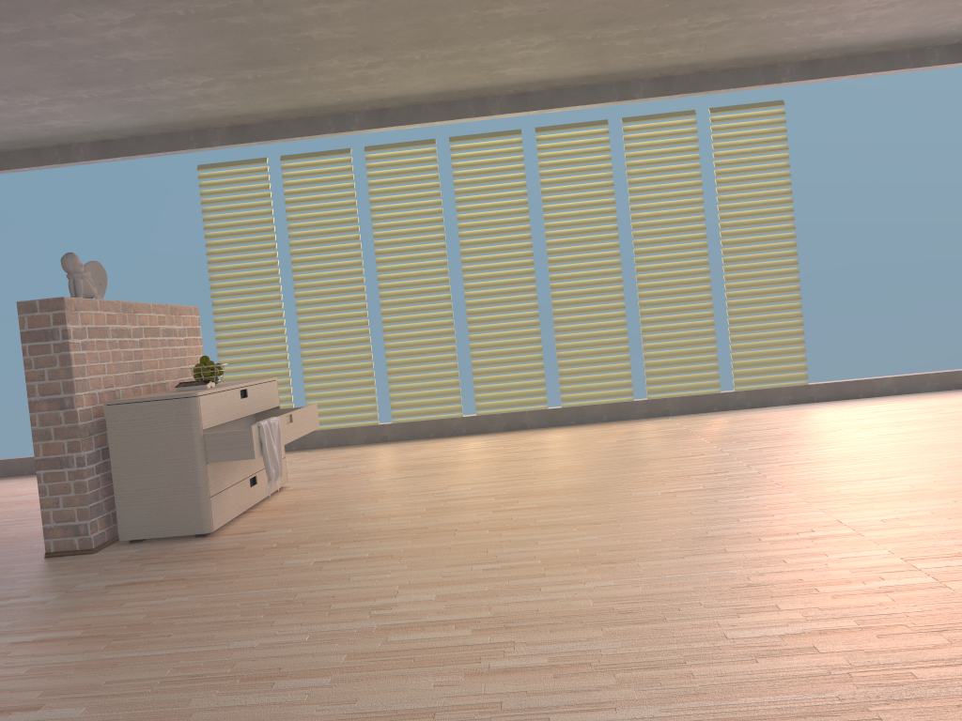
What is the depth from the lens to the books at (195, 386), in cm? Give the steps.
Edge pixels: (175, 387), (215, 384)
Real size across the line of sight ≈ 19.3 cm
Apparent size = √((215 - 175)² + (387 - 384)²) = 40 px
Focal length ≈ 830 px
Depth = focal length × real size / apparent size = 830 × 19.3 / 40 = 400.5 cm
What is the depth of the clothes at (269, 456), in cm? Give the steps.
Edge pixels: (266, 418), (277, 490)
Real size across the line of sight ≈ 32.6 cm
Apparent size = √((277 - 266)² + (490 - 418)²) = 73 px
Depth = focal length × real size / apparent size = 830 × 32.6 / 73 = 370.7 cm
